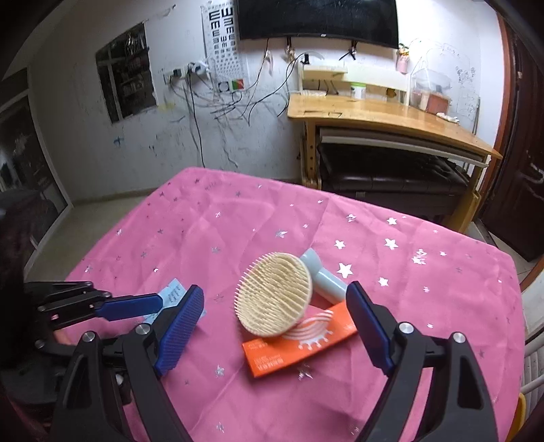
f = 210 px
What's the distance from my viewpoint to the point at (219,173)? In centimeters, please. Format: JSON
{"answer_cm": 32.4}
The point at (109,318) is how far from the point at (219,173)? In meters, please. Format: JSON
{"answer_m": 0.268}
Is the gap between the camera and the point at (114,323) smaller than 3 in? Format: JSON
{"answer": false}
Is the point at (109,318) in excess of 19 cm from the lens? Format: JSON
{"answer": false}
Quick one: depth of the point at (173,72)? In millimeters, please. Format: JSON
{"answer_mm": 978}
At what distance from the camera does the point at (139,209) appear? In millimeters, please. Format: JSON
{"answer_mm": 281}
